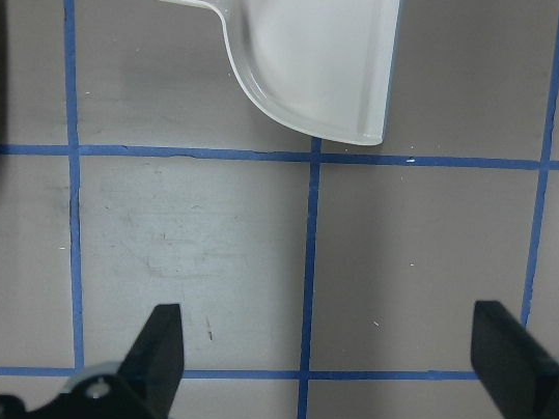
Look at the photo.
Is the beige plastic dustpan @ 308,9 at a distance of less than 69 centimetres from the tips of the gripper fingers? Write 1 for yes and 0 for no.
1

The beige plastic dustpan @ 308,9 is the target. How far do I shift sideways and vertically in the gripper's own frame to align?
left by 0.4 centimetres / up by 14.4 centimetres

